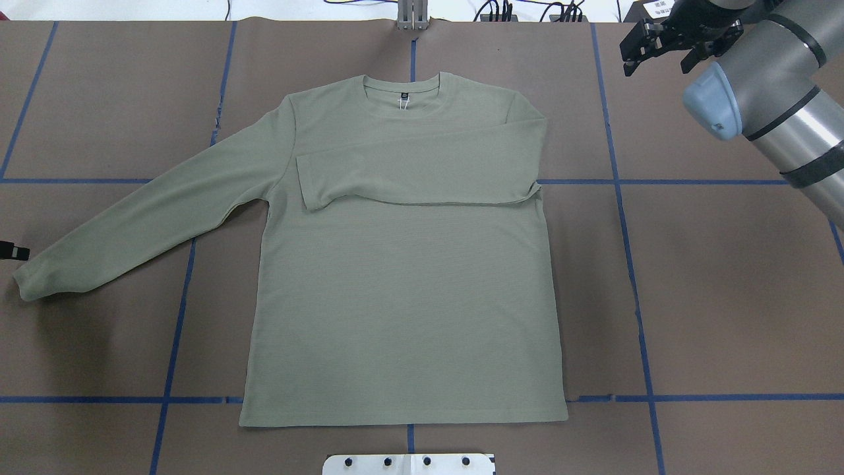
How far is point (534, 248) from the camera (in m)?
0.851
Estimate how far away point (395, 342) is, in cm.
78.7
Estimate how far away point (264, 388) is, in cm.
75.5
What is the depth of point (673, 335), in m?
0.798
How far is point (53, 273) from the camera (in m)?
0.813
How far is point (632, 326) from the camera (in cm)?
79.9
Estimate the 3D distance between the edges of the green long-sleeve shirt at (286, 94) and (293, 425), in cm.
63.5
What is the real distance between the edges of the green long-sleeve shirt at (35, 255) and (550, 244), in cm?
93.1
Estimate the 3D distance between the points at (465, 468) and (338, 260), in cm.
40.4
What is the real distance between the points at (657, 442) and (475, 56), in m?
0.816
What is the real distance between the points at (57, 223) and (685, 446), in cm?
116.6
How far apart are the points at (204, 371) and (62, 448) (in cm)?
23.4
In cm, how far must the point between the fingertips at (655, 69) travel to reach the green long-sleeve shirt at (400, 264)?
52.2
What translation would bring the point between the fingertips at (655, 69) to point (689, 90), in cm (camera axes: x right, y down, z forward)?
-6.9, 10.1, -21.3
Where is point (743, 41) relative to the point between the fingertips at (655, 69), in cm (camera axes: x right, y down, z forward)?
-3.0, 5.9, -24.2
